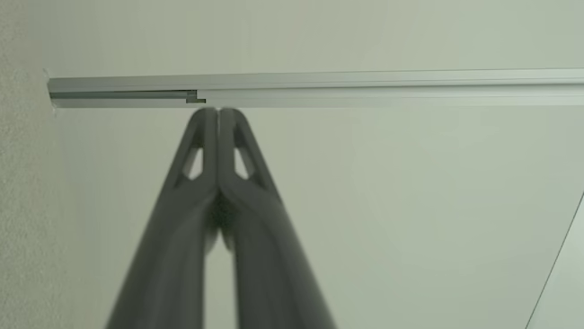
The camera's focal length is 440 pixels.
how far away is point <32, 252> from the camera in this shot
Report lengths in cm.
Estimated at 34.5 centimetres.
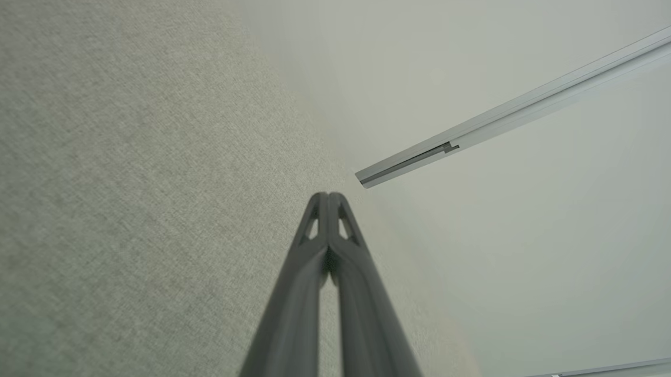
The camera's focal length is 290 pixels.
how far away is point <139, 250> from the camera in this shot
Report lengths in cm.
Estimated at 14.8 centimetres.
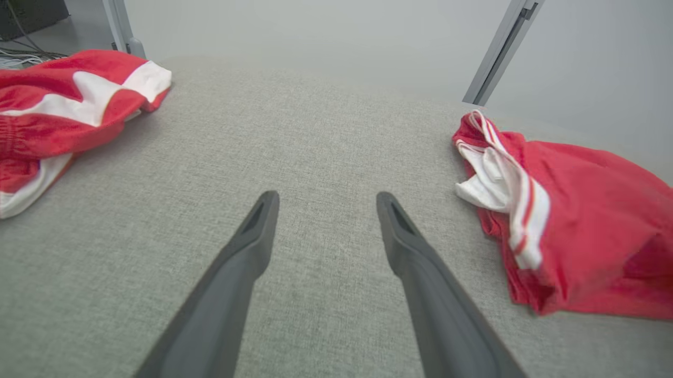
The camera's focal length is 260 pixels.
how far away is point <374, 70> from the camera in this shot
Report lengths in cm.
Estimated at 69.3 centimetres.
